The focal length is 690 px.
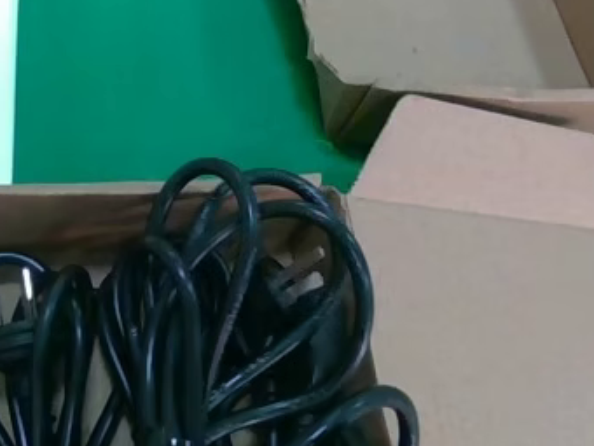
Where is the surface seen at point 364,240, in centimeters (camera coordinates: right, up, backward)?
(2.7, -0.7, -28.7)

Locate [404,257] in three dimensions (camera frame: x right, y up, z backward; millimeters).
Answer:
(44, -14, -295)

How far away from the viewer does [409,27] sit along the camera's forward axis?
0.42 meters

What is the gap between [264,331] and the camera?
10.71 inches

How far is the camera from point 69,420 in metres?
0.24

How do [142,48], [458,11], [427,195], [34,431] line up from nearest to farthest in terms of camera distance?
[34,431] < [427,195] < [142,48] < [458,11]

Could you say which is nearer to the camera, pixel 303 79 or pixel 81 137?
pixel 81 137

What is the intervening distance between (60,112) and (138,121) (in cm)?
3.9

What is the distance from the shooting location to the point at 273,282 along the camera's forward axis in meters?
0.28

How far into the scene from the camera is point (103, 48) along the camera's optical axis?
0.35m

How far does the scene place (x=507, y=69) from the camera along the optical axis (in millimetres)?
425

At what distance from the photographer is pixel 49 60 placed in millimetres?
335

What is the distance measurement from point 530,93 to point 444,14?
10.8 centimetres

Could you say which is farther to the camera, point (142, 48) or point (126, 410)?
point (142, 48)

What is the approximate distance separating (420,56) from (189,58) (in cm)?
13.7

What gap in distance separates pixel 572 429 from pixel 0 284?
24.6 centimetres

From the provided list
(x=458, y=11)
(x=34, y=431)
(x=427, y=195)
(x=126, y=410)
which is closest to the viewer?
(x=34, y=431)

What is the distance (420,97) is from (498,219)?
0.07 m

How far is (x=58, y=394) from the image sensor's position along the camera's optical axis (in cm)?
25.1

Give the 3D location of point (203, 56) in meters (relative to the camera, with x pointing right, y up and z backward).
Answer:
(-0.051, 0.089, -0.363)

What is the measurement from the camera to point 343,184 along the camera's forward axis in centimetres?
35.2

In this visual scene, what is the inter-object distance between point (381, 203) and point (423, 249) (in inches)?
1.03
